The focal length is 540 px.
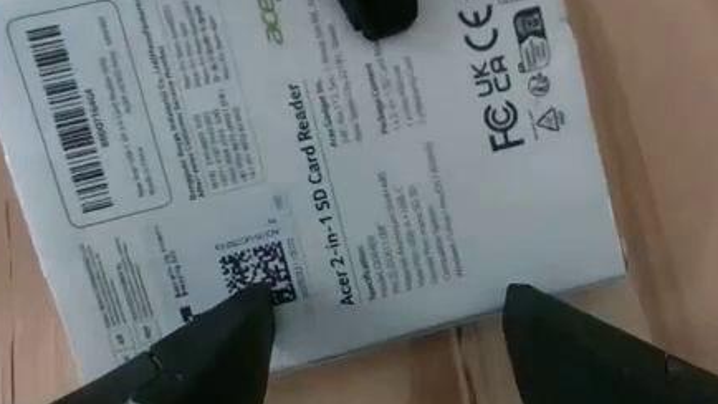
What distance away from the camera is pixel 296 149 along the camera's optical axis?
101 mm

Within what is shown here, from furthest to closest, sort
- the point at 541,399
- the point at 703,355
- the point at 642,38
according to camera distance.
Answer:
the point at 642,38 > the point at 703,355 > the point at 541,399

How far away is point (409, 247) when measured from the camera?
0.346 feet

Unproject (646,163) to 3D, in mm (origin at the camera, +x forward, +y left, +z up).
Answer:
(128, -68, 9)

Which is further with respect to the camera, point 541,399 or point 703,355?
point 703,355

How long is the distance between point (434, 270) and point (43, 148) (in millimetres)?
77

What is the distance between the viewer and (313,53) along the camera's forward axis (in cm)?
9.8

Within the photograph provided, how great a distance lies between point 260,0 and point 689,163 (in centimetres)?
10.3

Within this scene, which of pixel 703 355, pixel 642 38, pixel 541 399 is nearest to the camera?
pixel 541 399

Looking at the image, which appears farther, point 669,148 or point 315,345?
point 669,148

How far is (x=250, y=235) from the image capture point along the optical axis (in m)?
0.102

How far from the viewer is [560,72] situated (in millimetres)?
104

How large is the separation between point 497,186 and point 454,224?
0.011 meters

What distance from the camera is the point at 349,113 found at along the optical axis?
10.1 cm

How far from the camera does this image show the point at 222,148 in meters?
0.099

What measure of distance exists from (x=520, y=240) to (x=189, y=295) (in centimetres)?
6.6

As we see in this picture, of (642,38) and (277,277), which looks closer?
(277,277)

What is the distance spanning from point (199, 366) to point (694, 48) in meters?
0.141

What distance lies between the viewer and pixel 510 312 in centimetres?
10.4

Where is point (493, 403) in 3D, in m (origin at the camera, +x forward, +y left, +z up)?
(0.110, -0.028, -0.042)

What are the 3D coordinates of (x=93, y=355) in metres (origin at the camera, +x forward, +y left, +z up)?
(0.101, 0.051, -0.030)

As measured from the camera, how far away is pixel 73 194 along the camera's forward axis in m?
0.097

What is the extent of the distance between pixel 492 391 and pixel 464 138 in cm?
5.3
